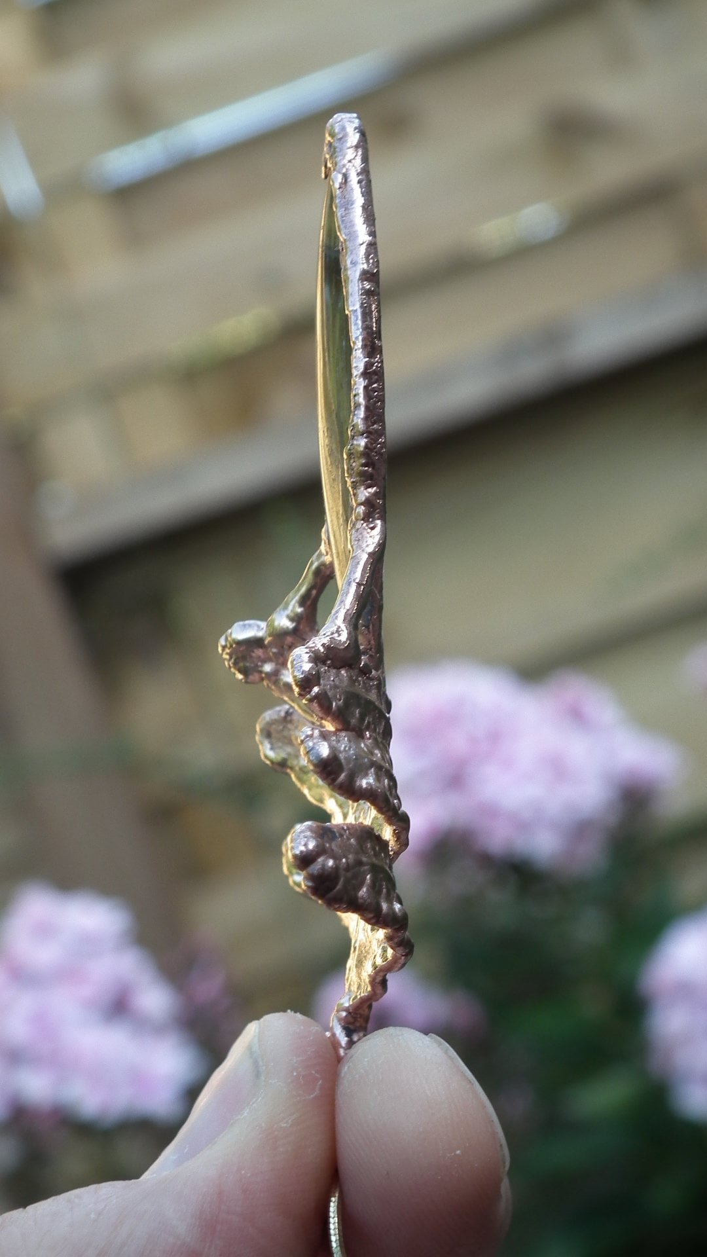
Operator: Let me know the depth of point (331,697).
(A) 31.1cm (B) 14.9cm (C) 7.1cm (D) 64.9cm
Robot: (B) 14.9cm
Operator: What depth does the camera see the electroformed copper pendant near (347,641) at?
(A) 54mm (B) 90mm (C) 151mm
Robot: (C) 151mm
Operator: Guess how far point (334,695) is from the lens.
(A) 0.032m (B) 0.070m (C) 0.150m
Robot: (C) 0.150m
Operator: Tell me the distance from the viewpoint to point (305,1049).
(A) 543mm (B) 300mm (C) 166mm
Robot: (C) 166mm
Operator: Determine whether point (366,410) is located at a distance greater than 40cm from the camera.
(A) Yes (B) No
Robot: (B) No
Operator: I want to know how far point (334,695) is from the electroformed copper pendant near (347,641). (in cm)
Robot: 0.5cm
